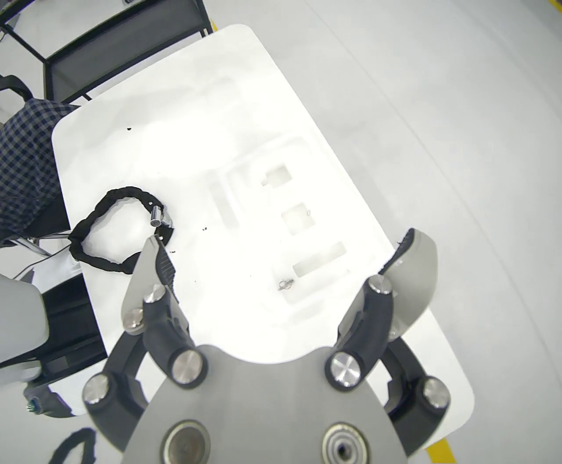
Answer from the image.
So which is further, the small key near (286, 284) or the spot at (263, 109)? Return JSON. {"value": "spot at (263, 109)"}
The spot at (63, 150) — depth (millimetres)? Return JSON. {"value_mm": 490}
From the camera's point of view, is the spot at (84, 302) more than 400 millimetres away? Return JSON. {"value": true}
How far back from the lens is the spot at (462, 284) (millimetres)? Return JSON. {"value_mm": 891}
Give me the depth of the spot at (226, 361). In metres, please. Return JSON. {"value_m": 0.059}
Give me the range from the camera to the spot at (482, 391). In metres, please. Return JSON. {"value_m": 0.798}
